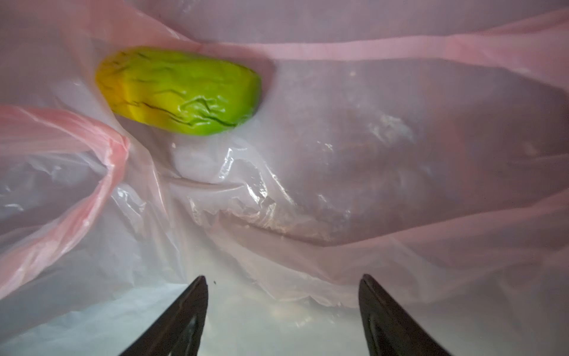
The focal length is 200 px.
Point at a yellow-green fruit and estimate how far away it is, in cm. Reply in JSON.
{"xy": [180, 92], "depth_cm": 11.5}
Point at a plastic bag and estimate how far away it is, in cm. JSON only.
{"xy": [394, 169], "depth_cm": 11.8}
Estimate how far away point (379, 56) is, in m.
0.11
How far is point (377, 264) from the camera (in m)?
0.13
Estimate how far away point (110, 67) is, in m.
0.13
